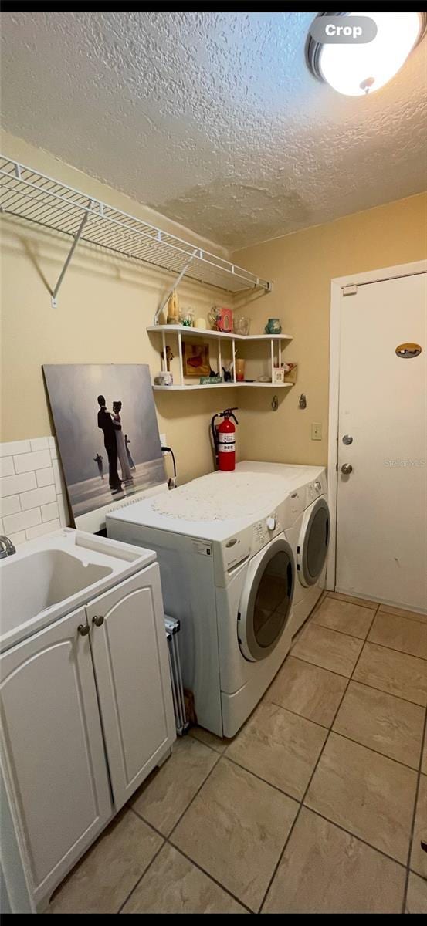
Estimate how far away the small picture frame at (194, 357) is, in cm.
220.1
